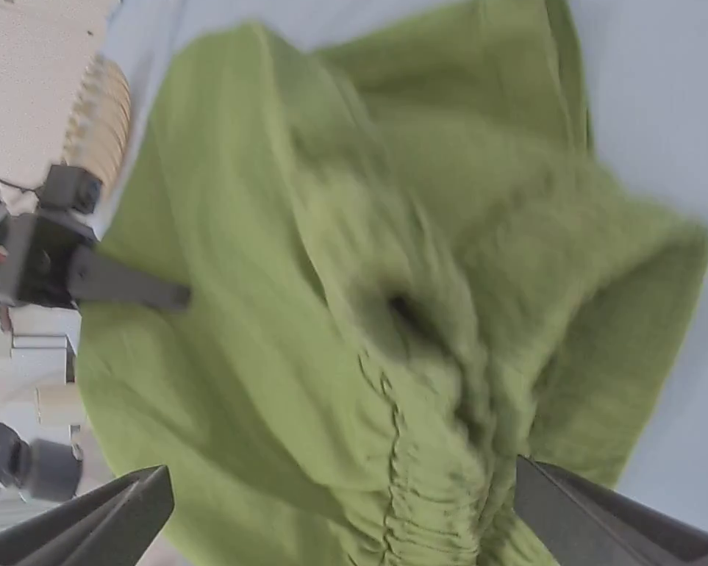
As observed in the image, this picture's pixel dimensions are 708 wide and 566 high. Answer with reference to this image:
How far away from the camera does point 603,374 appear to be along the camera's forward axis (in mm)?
98

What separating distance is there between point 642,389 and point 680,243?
4.2 centimetres

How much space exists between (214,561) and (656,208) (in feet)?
0.64

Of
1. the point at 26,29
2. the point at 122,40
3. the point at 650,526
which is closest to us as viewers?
the point at 650,526

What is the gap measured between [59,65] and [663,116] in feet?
10.15

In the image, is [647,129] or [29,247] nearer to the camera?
[647,129]

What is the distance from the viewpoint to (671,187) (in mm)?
92

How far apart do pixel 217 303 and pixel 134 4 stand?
3.128ft

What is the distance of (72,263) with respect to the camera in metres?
0.19

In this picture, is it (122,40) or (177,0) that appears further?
(122,40)

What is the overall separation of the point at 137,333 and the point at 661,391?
221mm

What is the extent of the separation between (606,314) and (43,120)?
10.450ft

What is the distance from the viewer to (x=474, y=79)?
0.13m

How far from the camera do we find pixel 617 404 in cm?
9.3

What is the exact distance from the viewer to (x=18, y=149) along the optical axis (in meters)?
2.13

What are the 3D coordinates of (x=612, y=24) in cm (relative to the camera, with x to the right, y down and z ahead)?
(9.0, -8.8, 10.1)

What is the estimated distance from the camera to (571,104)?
0.11 metres

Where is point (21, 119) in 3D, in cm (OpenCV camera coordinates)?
(-232.1, -116.2, 197.9)

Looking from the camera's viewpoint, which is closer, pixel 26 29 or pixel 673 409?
pixel 673 409

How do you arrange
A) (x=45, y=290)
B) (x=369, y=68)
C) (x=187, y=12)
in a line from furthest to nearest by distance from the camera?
(x=187, y=12)
(x=45, y=290)
(x=369, y=68)

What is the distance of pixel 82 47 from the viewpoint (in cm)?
188.4

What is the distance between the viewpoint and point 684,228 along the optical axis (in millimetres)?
86

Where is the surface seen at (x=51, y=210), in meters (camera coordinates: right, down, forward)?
(-0.194, -0.047, 0.201)
